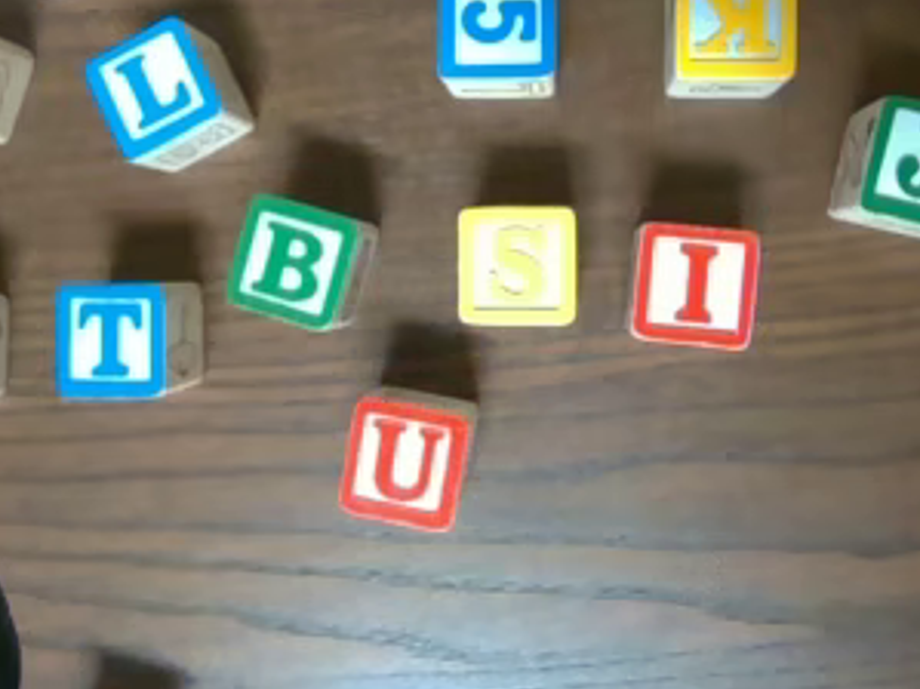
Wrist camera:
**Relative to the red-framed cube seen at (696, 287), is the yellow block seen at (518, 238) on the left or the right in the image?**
left

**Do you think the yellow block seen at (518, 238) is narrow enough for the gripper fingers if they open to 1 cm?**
No.

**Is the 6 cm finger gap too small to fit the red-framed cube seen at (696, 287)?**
No.

